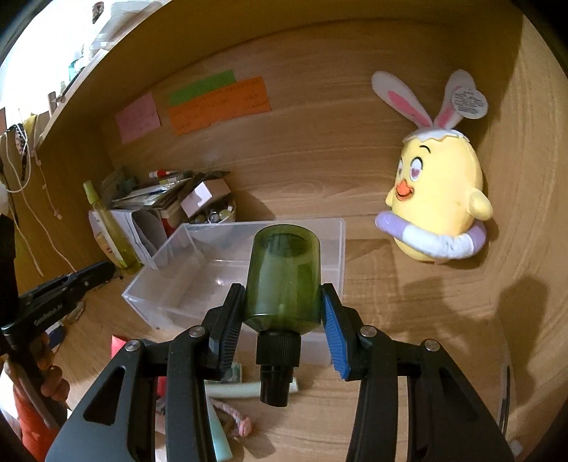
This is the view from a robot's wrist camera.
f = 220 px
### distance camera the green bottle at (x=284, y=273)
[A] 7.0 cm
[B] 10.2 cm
B

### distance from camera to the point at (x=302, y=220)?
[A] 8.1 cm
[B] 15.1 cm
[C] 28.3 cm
C

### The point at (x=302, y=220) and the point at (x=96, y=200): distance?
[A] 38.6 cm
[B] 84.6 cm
A

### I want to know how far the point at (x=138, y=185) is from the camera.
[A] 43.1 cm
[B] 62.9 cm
A

